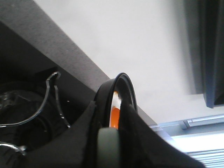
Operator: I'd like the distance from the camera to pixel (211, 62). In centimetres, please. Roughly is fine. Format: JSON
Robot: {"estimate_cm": 45}
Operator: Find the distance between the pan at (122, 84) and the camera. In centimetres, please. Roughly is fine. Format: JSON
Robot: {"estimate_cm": 24}
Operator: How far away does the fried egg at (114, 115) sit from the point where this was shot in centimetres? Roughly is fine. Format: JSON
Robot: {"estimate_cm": 22}
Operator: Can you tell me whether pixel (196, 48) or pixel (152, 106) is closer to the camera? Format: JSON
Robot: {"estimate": "pixel (196, 48)"}
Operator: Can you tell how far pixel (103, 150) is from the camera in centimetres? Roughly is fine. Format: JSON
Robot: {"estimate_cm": 9}
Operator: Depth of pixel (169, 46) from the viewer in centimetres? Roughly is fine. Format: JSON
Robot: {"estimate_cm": 49}
